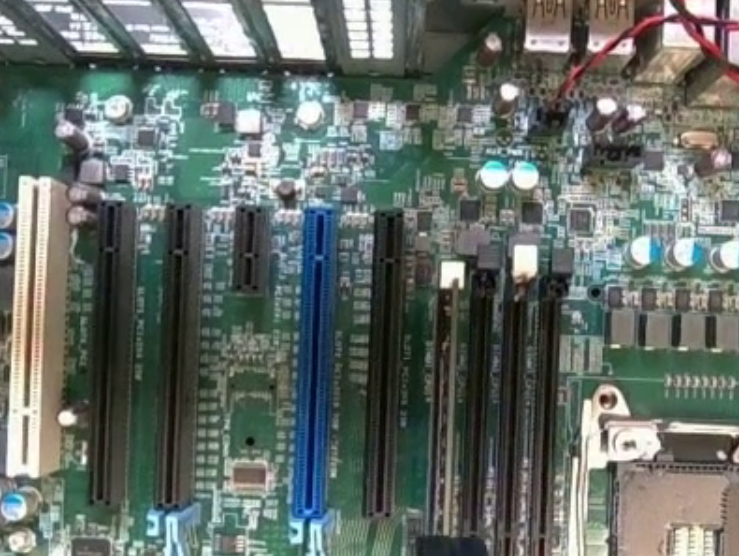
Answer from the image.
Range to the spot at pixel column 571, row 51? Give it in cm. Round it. 22cm.
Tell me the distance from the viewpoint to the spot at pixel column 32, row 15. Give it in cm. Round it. 20cm.
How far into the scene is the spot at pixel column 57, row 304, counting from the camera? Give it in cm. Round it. 22cm.
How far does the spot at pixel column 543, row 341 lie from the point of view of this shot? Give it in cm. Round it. 22cm.
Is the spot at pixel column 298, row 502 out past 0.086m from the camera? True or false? True.
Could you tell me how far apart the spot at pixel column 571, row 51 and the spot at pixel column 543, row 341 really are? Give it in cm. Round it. 9cm.
